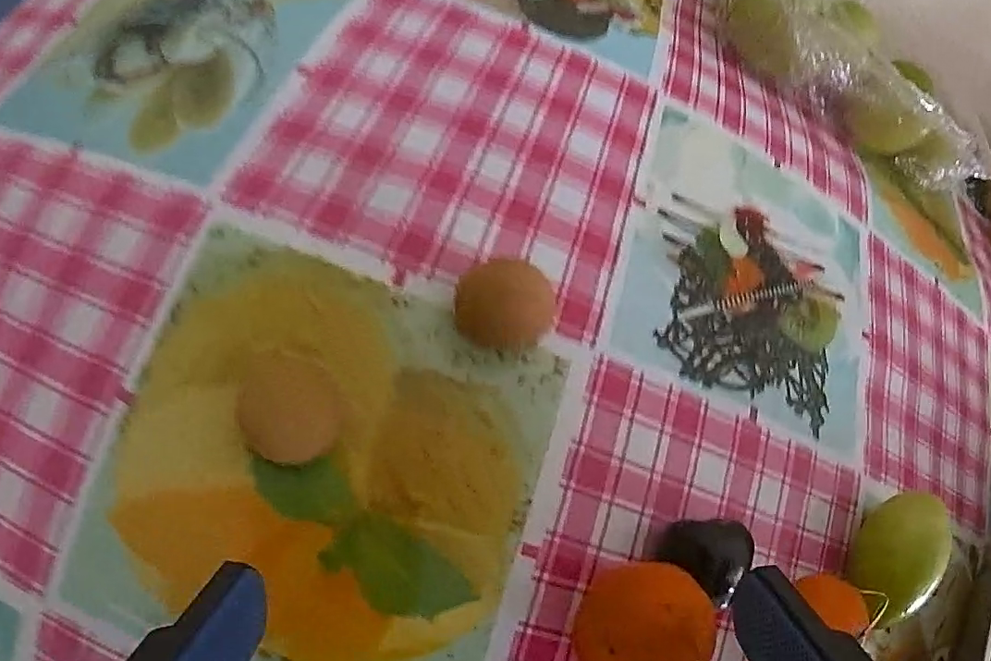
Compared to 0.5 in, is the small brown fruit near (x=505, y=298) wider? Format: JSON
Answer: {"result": true}
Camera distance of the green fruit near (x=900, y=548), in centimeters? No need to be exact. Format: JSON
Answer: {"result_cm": 15}
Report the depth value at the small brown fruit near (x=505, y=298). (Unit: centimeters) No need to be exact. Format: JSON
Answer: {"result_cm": 14}
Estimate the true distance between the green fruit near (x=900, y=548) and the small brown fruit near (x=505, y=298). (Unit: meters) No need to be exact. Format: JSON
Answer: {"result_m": 0.16}
